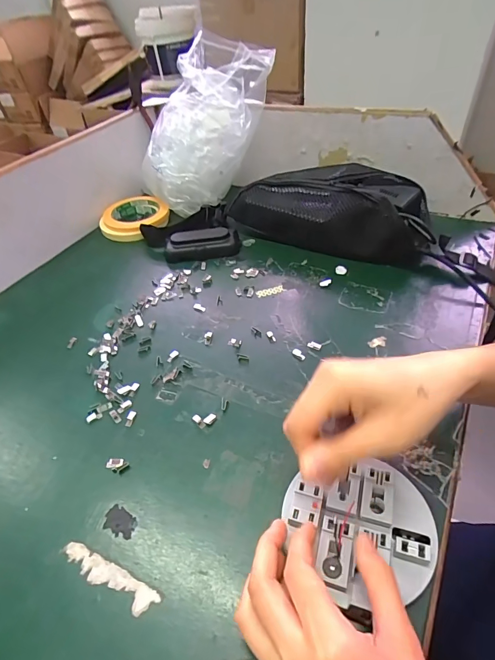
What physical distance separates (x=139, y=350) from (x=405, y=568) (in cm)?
31.3

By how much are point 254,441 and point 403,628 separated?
0.550ft

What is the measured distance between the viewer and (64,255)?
57.1 cm

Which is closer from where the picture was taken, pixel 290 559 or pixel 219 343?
pixel 290 559

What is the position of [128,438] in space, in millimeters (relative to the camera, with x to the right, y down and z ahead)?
(-108, 99, 347)

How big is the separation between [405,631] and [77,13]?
2.408 meters

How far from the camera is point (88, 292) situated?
0.511m

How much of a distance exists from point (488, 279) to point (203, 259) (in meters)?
0.363

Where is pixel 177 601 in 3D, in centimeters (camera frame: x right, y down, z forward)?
(-4.6, 18.1, 25.5)

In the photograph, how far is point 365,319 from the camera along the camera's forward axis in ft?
1.403

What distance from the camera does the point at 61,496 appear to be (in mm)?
313

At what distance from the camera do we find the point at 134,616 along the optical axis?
25.1 cm

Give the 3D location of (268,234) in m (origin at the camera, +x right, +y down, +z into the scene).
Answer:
(0.030, -0.137, 0.552)

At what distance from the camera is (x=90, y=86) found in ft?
5.905

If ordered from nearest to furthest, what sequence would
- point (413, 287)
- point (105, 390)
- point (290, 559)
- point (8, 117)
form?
point (290, 559) → point (105, 390) → point (413, 287) → point (8, 117)

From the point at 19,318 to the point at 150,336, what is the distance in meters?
0.183

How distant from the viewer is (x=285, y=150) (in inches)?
24.27

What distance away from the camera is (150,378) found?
1.296 ft

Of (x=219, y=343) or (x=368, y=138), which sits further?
(x=368, y=138)

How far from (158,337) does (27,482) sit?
185 mm

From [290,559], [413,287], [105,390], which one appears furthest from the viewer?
[413,287]

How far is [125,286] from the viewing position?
509 millimetres

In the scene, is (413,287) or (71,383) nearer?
(71,383)
